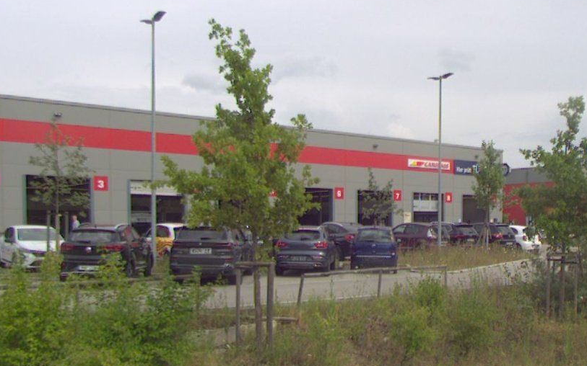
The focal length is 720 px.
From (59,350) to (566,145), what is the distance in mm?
13918

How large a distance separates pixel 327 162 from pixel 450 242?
1675cm

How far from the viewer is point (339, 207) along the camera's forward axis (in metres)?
45.6

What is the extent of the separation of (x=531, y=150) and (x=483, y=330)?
578 cm

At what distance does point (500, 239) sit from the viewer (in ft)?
108

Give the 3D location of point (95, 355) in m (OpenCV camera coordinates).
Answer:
(-2.85, 2.43, 10.64)

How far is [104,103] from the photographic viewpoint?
37717 millimetres

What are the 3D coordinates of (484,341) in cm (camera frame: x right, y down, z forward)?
(413, 327, 1491)

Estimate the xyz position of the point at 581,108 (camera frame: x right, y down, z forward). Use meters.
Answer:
(7.63, -1.92, 18.48)

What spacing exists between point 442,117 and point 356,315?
1751cm

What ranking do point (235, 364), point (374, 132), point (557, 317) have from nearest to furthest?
point (235, 364)
point (557, 317)
point (374, 132)

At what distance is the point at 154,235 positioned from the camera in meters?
24.0

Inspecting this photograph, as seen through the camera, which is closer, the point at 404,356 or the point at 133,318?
the point at 133,318

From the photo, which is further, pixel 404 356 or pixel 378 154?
pixel 378 154

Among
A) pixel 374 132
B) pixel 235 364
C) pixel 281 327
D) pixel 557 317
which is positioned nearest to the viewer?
pixel 235 364

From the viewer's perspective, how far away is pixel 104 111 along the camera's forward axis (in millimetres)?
37773

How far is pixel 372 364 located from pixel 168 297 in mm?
4797

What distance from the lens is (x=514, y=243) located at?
32401mm

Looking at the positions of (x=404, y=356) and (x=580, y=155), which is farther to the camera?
(x=580, y=155)

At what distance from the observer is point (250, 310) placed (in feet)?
49.0

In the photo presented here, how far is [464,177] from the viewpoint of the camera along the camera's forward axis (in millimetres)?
52084

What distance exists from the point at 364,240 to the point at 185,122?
1829 cm

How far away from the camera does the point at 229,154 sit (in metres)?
13.7
